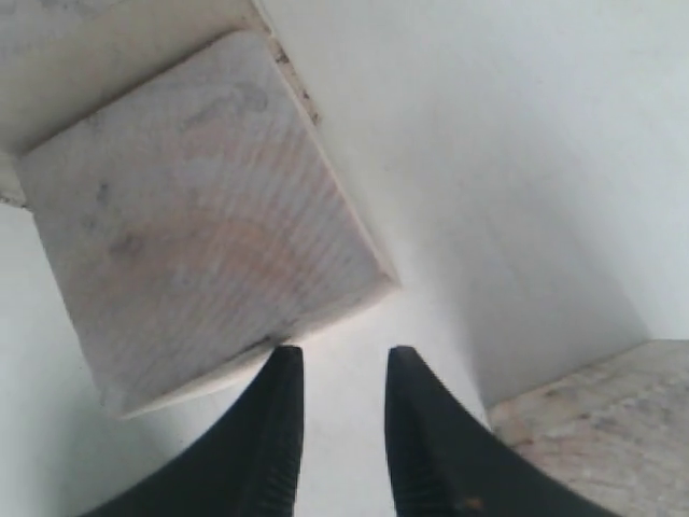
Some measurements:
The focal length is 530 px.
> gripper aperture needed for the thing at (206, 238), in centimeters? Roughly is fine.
6
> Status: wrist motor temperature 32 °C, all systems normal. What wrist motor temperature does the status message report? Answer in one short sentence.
The wrist motor temperature is 32 °C.
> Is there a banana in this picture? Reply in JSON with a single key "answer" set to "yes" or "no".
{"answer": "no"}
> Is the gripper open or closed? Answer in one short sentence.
The gripper is open.
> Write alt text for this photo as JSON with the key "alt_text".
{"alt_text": "Black gripper fingers near a pale block with curved, wood-like grain on a white surface, with another block partly in view at the lower right."}
